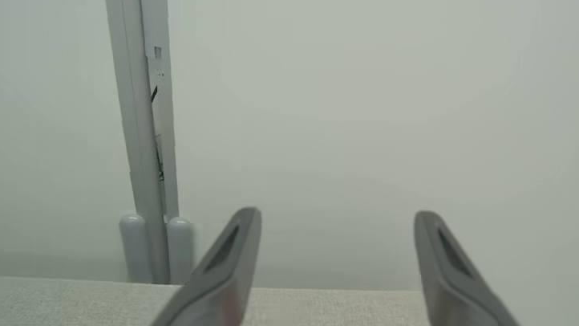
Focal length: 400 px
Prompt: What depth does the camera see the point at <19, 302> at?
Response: 34.5 centimeters.

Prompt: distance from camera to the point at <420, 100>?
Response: 53.6 centimeters.

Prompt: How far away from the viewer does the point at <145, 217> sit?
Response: 63.8 centimeters.

